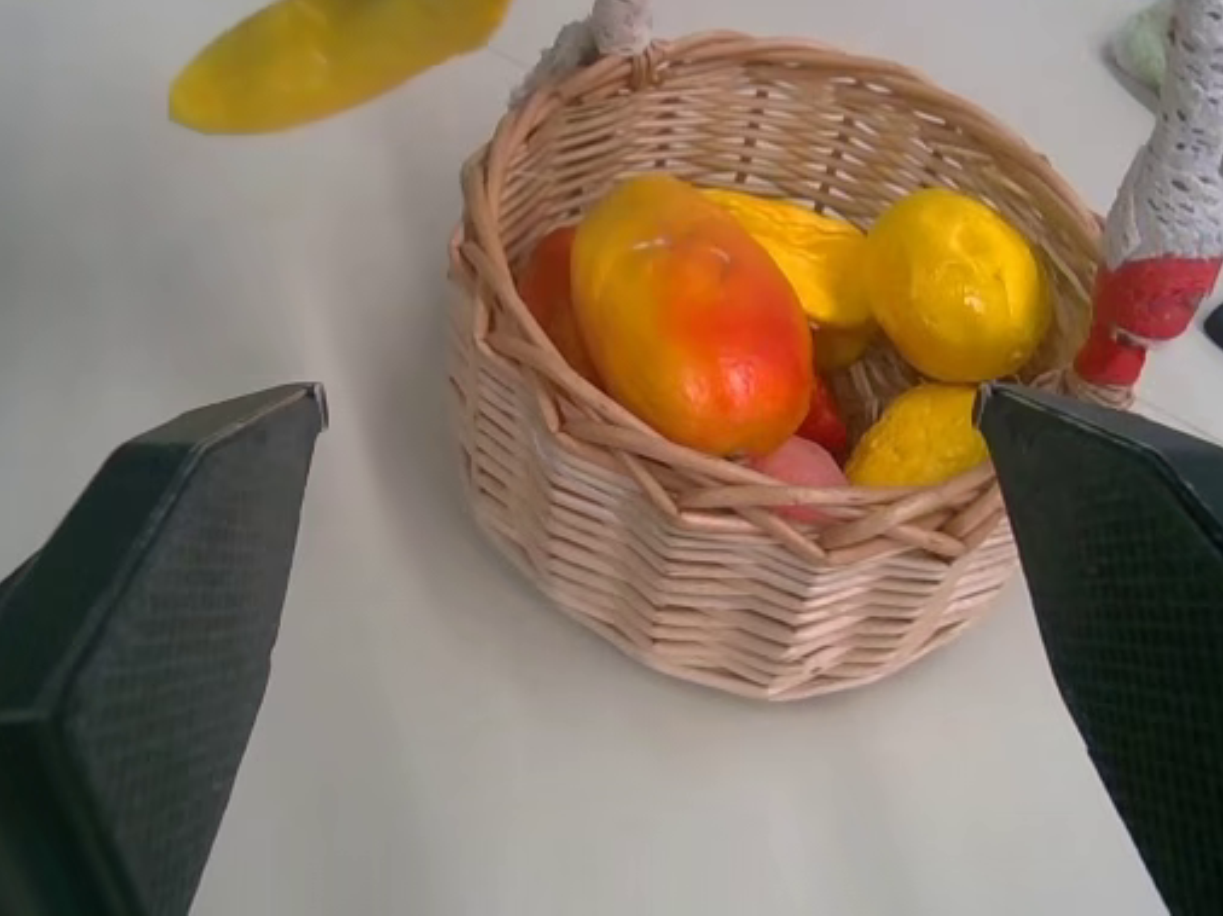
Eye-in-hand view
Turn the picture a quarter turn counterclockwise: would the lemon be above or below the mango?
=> above
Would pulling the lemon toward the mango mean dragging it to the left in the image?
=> yes
